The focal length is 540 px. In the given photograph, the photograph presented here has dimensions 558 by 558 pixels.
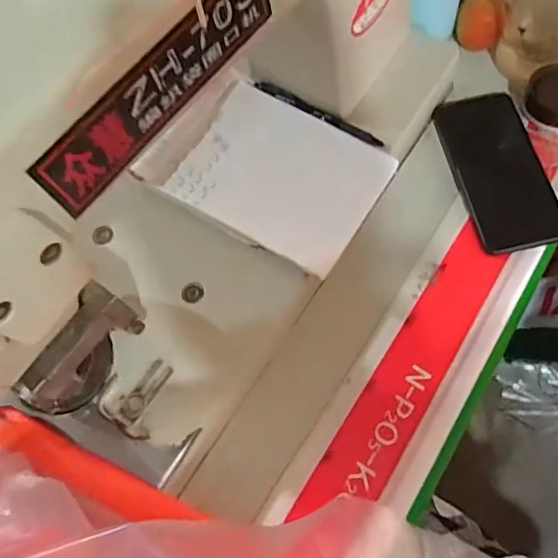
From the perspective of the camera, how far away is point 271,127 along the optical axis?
0.479 meters

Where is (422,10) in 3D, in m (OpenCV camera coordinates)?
(0.142, -0.267, 0.506)

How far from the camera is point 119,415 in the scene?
1.360ft

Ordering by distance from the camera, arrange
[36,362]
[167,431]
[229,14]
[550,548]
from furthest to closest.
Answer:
[550,548] > [167,431] > [36,362] > [229,14]

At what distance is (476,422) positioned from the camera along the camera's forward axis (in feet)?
3.424

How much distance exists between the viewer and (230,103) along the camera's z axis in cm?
49.1

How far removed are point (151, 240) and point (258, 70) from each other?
7.49 inches

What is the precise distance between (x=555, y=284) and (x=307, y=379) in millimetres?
816

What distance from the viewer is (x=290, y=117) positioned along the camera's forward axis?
479 millimetres

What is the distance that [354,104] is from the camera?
472mm

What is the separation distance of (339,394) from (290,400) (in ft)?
0.133

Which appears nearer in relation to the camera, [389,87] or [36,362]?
[36,362]

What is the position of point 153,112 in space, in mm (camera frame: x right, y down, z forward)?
(-65, -88, 287)

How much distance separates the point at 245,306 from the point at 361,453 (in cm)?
14.6

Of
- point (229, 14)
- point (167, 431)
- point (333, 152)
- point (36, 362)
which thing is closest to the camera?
point (229, 14)

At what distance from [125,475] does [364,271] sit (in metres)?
0.249

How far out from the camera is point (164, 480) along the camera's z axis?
1.309 feet

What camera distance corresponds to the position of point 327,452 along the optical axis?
0.437m

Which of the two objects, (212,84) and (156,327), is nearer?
(156,327)

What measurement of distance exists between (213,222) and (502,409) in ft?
2.758

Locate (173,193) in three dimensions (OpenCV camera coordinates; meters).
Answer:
(-0.088, -0.074, 0.468)

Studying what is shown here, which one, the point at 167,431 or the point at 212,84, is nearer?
the point at 167,431

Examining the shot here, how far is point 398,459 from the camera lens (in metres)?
0.422
